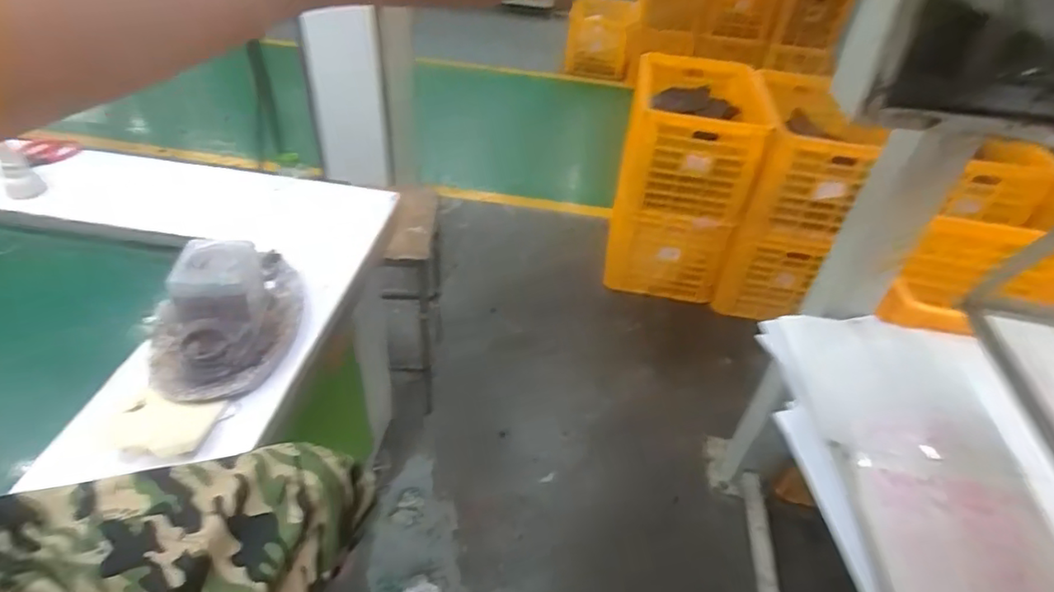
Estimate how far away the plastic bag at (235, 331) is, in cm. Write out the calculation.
Edge pixels: (226, 239), (226, 399)
Physical size ≈ 24.2 cm
Apparent size = 399 - 239 = 160 px
Focal length ≈ 570 px
Depth = focal length * physical size / apparent size = 570 * 24.2 / 160 = 86.2 cm
